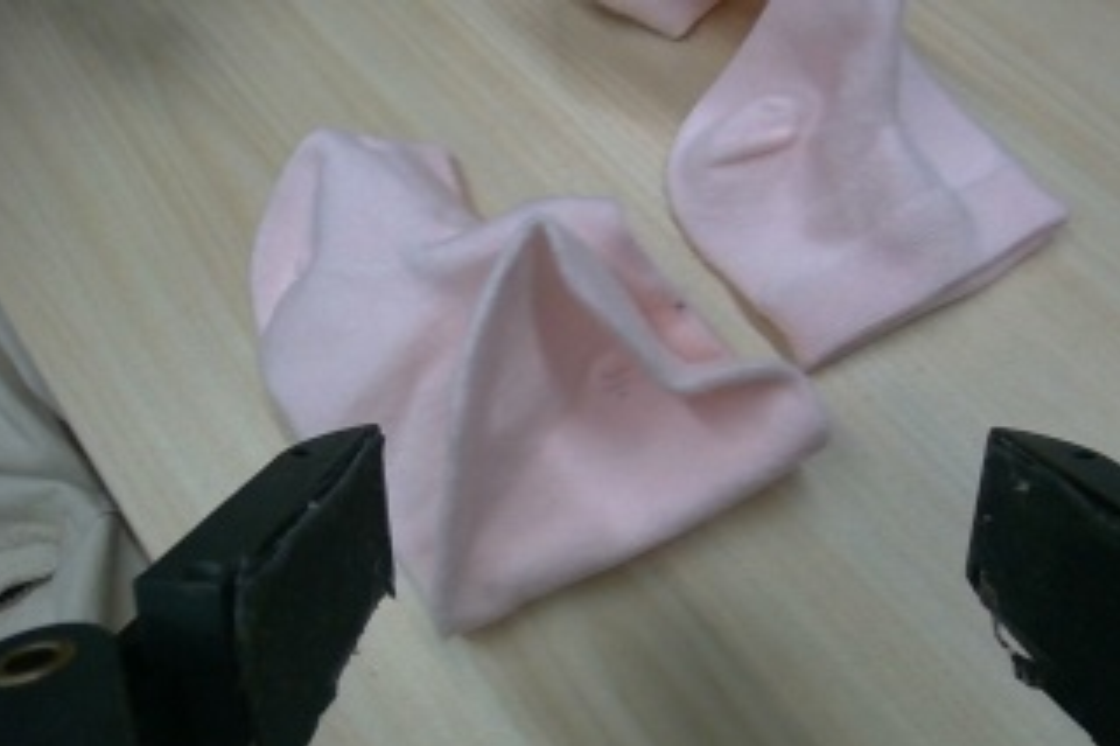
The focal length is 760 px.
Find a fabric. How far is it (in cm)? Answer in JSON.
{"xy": [498, 337], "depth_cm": 13.2}
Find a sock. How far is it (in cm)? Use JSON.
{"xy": [855, 201], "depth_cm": 15.9}
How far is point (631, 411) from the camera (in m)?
0.151
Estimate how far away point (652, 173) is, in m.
0.181
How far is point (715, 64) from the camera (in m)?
0.189
